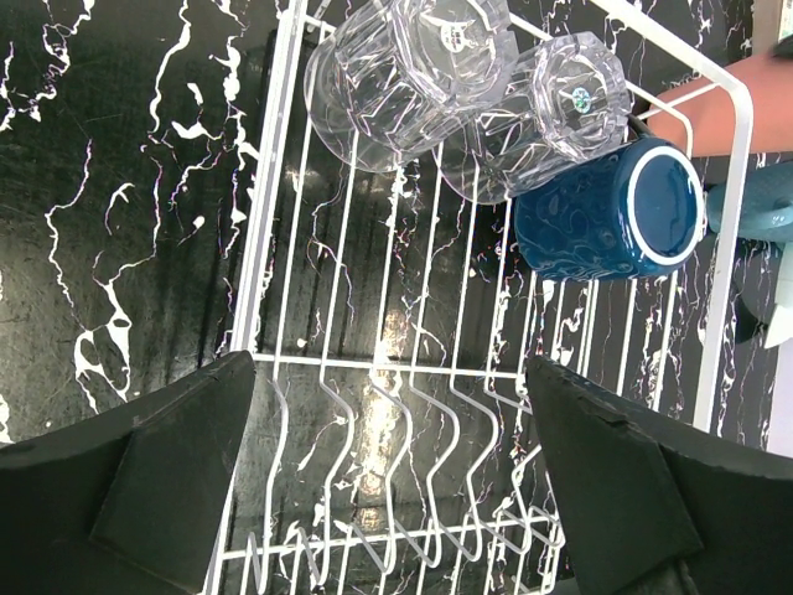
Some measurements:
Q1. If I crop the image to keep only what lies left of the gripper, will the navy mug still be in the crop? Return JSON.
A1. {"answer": "no"}

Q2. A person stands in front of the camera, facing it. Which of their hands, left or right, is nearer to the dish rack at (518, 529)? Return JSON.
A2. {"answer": "left"}

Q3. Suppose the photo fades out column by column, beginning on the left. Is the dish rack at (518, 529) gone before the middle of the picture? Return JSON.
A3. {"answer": "no"}

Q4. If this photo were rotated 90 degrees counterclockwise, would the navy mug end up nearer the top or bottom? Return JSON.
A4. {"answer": "top"}

